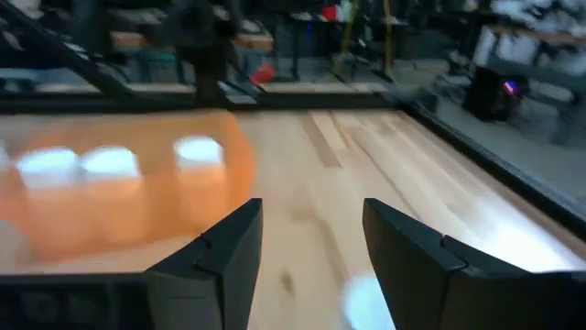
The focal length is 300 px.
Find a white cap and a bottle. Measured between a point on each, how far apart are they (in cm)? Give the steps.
White cap: pixel (48, 166), depth ≈ 21.6 cm
Bottle: pixel (202, 177), depth ≈ 24.0 cm
Offset in the image plane ≈ 10.7 cm
Depth offset = 24.0 - 21.6 = 2.4 cm
Total distance = √(offset in the image plane² + depth offset²) = √(10.7² + 2.4²) = 11.0 cm
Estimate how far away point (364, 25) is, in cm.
397.8
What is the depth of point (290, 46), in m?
3.94
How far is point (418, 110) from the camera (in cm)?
53.5
